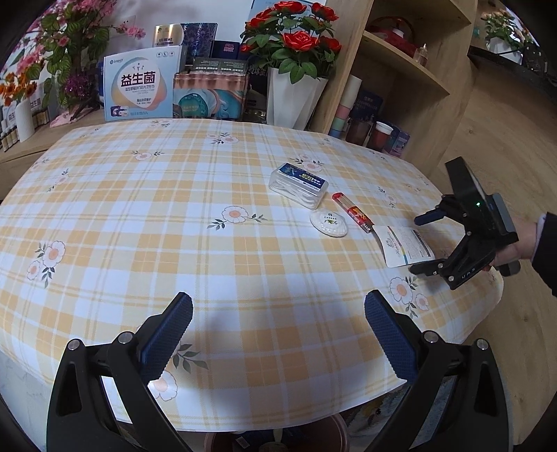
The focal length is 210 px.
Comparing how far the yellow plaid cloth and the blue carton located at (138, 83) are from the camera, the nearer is the yellow plaid cloth.
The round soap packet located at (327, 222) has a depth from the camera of 26.4 centimeters.
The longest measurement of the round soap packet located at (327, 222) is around 5.2 centimeters.
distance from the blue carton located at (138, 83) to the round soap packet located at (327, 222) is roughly 65.7 centimeters
